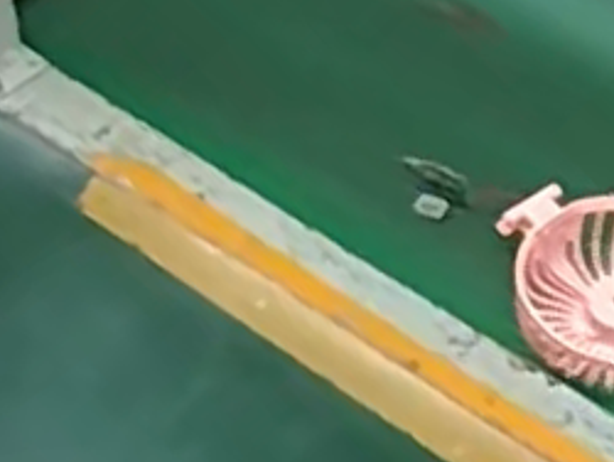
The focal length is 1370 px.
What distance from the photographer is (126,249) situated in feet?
2.056

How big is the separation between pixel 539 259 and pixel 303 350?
112 millimetres

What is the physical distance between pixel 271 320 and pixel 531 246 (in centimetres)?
11.7

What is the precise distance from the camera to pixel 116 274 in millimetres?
617

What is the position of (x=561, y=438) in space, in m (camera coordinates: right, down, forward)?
(0.102, 0.084, 0.562)

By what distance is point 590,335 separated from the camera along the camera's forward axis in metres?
0.592

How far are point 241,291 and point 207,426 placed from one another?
0.068m

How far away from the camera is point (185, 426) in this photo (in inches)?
22.17

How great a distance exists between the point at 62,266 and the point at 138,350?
0.061 meters

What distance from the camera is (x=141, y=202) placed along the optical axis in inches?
25.54

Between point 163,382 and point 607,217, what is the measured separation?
20.8 centimetres

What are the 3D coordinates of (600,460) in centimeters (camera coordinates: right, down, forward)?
(11.6, 9.1, 55.3)

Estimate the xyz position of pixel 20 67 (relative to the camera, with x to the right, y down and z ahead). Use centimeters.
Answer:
(-14.9, -8.5, 70.8)

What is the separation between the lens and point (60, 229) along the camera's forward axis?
2.079ft

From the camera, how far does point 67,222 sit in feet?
2.093

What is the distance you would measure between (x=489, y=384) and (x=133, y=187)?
0.196 meters

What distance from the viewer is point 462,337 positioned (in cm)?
60.0

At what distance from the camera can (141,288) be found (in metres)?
0.611
